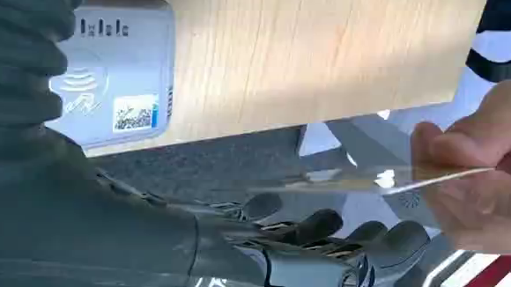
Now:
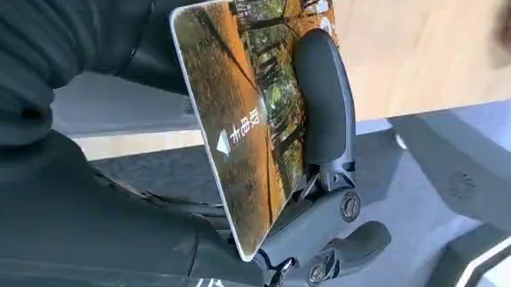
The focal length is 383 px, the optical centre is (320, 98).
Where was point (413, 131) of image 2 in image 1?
[359, 148]
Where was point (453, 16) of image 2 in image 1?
[365, 34]
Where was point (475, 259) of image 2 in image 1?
[431, 271]
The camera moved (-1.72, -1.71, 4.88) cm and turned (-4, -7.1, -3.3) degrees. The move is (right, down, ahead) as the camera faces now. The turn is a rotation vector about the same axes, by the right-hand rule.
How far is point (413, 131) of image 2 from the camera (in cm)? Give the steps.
In image 1: (359, 148)
Lens distortion: small
Corrected for the turn = (359, 148) rotated by (4, 7.1, 3.3) degrees = (405, 125)
Shift in x = 405 - 413 = -8 px, too small to triangulate
Depth ≈ 130.9 cm
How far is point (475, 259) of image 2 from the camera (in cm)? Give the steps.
In image 1: (431, 271)
Lens distortion: small
Corrected for the turn = (431, 271) rotated by (4, 7.1, 3.3) degrees = (471, 254)
Shift in y = 254 - 259 = -5 px, too small to triangulate
Depth ≈ 295.0 cm
